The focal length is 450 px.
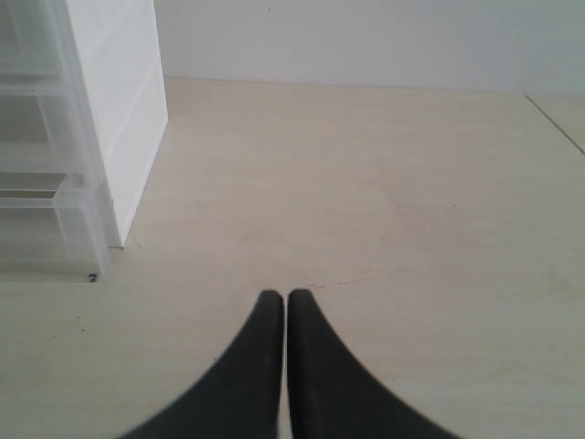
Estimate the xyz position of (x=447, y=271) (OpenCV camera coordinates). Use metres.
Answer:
(0.127, 0.058, 0.368)

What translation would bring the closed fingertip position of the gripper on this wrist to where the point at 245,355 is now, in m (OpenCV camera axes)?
(-0.008, -0.003, -0.037)

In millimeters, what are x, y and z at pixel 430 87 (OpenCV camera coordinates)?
(204, -165, 665)

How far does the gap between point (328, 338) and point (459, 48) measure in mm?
629

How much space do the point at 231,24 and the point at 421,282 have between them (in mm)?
432

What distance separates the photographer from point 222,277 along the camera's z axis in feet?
1.155

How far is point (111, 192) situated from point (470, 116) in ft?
1.527

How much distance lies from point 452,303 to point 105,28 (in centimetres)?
32.2

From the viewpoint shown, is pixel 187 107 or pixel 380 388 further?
pixel 187 107

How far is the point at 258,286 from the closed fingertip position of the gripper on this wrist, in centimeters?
23.0

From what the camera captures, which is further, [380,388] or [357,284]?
[357,284]

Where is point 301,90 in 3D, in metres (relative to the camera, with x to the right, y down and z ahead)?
(0.014, -0.157, 0.646)

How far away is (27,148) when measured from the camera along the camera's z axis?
0.985 ft

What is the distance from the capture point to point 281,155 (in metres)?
0.500

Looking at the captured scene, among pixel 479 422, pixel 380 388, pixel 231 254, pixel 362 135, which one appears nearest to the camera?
pixel 380 388

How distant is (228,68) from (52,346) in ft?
1.484

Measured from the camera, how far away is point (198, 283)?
0.345 m

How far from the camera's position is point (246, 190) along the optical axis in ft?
1.458

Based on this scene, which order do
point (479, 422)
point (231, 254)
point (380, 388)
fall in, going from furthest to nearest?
point (231, 254), point (479, 422), point (380, 388)

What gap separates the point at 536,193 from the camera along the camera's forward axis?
0.464 m

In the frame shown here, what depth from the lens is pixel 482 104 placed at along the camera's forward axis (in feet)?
2.083

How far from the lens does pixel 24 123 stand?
0.948 feet

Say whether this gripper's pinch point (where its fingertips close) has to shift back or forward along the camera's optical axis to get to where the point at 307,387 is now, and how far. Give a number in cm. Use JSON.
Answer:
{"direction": "back", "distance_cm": 4.6}

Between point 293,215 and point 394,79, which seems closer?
point 293,215

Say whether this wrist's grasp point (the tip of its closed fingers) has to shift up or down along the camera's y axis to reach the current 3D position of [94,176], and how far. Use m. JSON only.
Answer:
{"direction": "up", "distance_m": 0.048}

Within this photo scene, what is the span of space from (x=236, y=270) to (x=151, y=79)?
231 millimetres

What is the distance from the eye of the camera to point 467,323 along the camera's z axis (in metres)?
0.326
